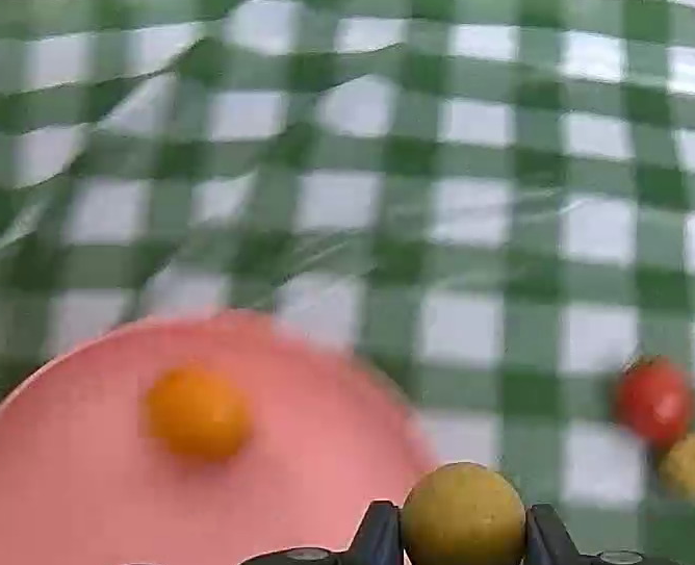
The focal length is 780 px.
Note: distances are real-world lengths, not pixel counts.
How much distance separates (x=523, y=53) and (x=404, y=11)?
0.239 ft

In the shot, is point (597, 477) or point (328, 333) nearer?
point (597, 477)

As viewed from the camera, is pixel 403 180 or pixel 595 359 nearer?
pixel 595 359

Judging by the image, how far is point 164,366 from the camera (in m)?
0.305

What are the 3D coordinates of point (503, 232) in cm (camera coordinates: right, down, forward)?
(7.1, -2.3, 35.0)

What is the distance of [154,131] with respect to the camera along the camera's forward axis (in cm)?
37.6

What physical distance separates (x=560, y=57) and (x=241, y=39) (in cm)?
17.3

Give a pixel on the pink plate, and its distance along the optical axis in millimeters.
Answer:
(72, 535), 277 millimeters

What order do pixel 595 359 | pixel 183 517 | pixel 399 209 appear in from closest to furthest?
pixel 183 517 → pixel 595 359 → pixel 399 209

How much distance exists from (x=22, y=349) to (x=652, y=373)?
0.889 ft

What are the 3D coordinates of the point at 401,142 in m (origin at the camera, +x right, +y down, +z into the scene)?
(0.025, -0.069, 0.374)

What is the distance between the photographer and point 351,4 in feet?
1.383

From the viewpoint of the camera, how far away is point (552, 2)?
41.0 centimetres

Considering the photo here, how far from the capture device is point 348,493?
11.19 inches

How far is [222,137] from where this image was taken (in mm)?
380

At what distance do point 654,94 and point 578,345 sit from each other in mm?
164

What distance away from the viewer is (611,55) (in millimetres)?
399

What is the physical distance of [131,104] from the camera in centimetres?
37.3

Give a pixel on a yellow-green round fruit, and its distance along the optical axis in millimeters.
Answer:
(464, 530), 122 millimeters
